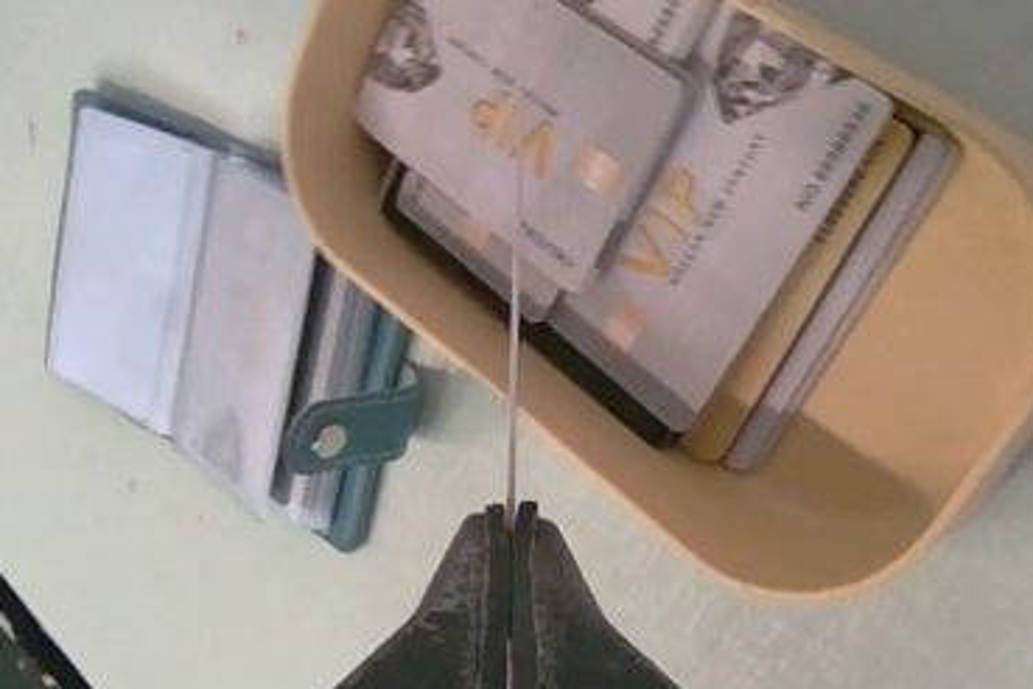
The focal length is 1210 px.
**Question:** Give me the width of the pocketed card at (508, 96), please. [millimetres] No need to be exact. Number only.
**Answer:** 54

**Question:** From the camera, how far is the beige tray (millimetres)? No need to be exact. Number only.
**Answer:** 250

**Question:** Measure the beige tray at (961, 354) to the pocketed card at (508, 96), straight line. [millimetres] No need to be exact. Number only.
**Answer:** 118

